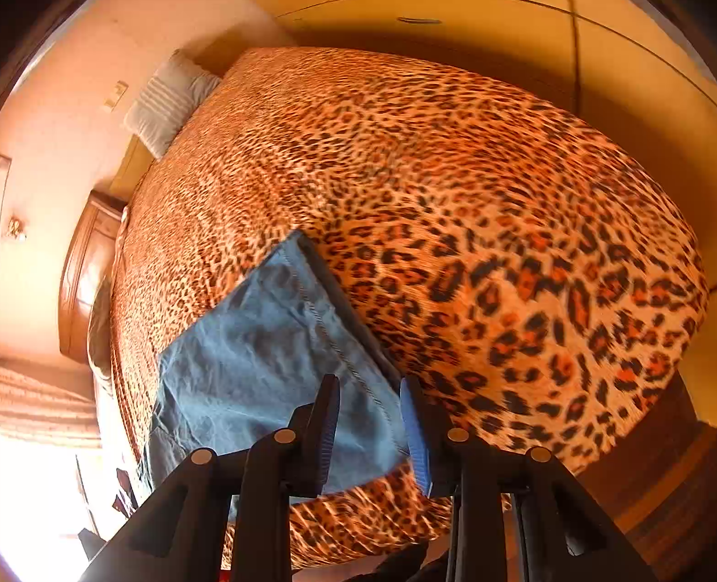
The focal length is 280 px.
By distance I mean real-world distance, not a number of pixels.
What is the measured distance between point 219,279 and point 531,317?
35.5 centimetres

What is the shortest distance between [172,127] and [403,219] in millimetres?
1488

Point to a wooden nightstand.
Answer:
[90,275]

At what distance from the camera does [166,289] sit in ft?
1.48

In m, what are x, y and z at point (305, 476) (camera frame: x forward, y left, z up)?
(0.063, 0.015, -0.050)

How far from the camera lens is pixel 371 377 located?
0.18 meters

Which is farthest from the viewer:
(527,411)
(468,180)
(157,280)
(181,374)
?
(157,280)

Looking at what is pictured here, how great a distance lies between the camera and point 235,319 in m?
0.27

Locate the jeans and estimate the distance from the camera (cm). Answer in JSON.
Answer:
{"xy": [267, 357], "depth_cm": 23.2}

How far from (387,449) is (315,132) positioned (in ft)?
1.18

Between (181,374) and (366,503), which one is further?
(181,374)

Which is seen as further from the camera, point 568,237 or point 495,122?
point 495,122

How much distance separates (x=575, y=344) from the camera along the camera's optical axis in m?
0.13

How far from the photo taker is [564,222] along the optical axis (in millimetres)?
153

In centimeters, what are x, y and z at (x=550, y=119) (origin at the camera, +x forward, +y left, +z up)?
(17.2, -17.0, 15.9)

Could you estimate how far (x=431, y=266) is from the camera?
0.20m

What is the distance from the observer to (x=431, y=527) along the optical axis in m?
0.14

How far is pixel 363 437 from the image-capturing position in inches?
7.01

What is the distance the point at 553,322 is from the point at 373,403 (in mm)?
132
